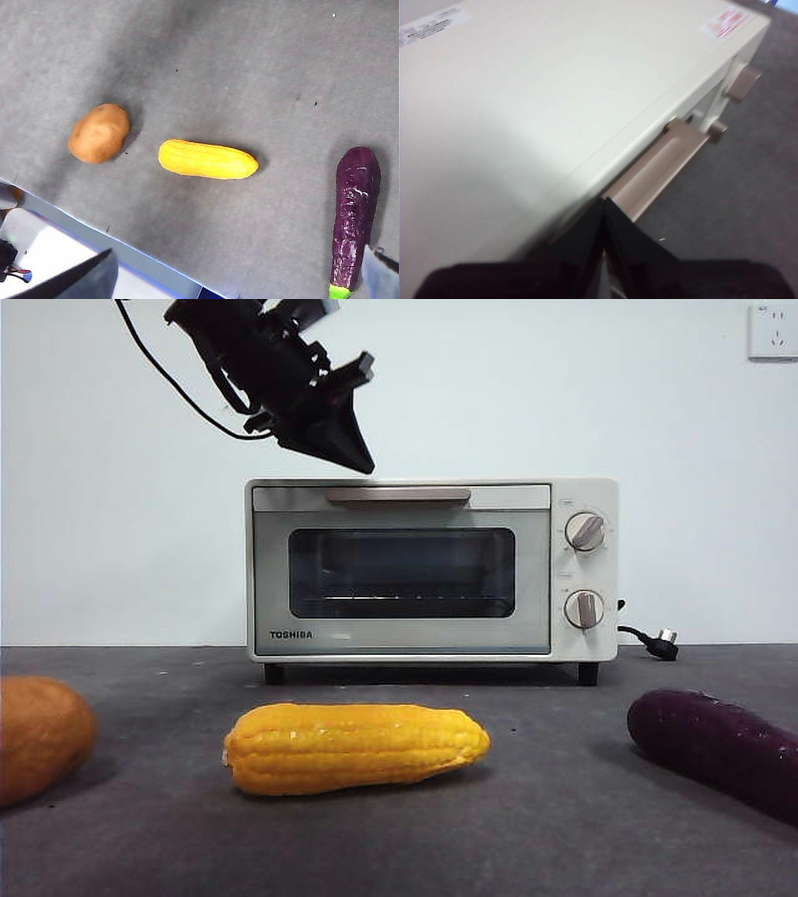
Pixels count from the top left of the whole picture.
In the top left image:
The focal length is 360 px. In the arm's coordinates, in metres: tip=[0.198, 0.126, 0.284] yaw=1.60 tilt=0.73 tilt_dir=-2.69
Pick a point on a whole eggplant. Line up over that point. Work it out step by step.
Whole eggplant: pixel (354, 217)
Spot straight below the gripper: (328, 280)
Gap right in the picture ≈ 0.031 m
Gap up in the picture ≈ 0.060 m
Picture right, in the arm's axes = (cos(yaw), sin(yaw)) = (cos(1.60), sin(1.60)) = (-0.029, 1.000)
Picture up, in the arm's axes = (-sin(yaw), cos(yaw)) = (-1.000, -0.029)
Move = gap right · picture right + gap up · picture up = 0.031 · (-0.029, 1.000) + 0.060 · (-1.000, -0.029) = (-0.061, 0.029) m
New position = tip + move = (0.198, 0.126) + (-0.061, 0.029) = (0.137, 0.155) m
Distance to move = √((-0.061)² + 0.029²) = 0.068 m
Lined up before the move (within 0.02 m)? 0.068 ≥ 0.02, so no
